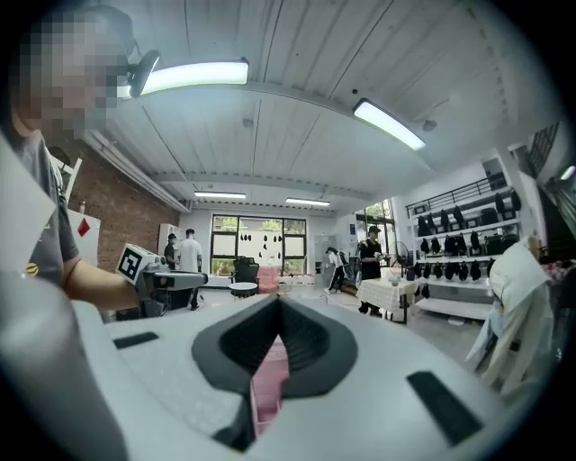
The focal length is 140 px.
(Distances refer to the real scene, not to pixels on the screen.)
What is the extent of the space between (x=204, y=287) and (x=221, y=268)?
2.769ft

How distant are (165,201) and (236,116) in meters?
3.084

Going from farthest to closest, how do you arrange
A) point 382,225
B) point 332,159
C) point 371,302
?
point 382,225
point 332,159
point 371,302

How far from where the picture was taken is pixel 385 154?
183.5cm

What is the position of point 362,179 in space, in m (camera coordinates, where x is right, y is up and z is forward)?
(1.827, 1.146, 2.747)

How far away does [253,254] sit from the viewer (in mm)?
4465

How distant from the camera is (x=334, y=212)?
4.950 m

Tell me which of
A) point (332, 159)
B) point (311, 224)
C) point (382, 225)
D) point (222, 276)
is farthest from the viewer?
point (382, 225)

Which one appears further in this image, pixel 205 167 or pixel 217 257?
pixel 217 257

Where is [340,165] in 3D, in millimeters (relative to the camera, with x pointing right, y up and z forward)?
(1111, 1231, 2334)

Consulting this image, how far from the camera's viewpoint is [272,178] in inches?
113.19

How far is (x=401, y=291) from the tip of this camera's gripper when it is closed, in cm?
217.5

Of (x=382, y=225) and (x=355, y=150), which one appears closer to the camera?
(x=355, y=150)

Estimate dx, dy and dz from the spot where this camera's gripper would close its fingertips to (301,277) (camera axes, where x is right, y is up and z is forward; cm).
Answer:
(64.6, -152.6, 417.6)

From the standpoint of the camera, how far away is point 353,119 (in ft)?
3.719

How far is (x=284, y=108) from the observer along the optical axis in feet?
4.177

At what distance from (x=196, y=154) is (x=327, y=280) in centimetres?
470.9

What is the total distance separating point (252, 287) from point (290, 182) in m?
2.308

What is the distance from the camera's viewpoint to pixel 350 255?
491.5cm

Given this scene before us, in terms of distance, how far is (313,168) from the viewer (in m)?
2.508

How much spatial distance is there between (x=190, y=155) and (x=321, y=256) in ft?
14.353

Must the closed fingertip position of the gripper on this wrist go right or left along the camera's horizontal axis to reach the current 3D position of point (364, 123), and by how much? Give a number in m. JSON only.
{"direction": "right", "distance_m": 0.951}

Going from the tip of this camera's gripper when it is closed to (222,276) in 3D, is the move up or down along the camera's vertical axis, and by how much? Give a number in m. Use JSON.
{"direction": "down", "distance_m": 1.496}

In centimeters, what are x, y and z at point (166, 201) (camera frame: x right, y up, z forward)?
(-304.6, 75.1, 291.4)

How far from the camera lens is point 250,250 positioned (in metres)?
4.458

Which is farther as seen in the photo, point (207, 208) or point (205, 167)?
point (207, 208)

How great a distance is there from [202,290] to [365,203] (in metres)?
5.677
